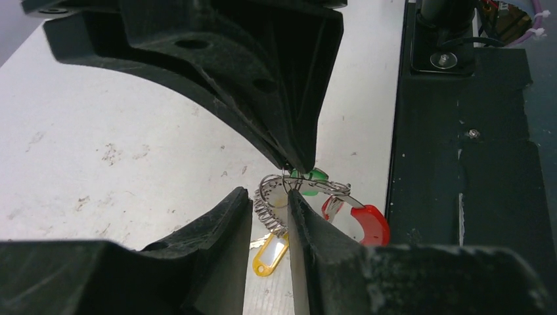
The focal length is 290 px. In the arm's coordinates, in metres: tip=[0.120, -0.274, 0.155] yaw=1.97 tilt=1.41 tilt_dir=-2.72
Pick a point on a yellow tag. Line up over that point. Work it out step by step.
Yellow tag: at (271, 252)
Where the gripper would land: (267, 193)
Error right in the picture: about -0.025 m
Error up in the picture: about 0.002 m
Picture right, in the arm's axes = (cos(yaw), sin(yaw)) = (cos(1.97), sin(1.97)) = (-0.389, 0.921)
Picture up, in the arm's axes = (-sin(yaw), cos(yaw)) = (-0.921, -0.389)
Move = error right * picture right + error up * picture up = -0.025 * (-0.389, 0.921) + 0.002 * (-0.921, -0.389) = (0.008, -0.024) m
Target = tip + move = (0.120, -0.274) + (0.008, -0.024) = (0.128, -0.298) m
Distance to move = sqrt(0.008^2 + (-0.024)^2) = 0.025 m
Lined up before the move (within 0.02 m)? 0.025 >= 0.02, so no
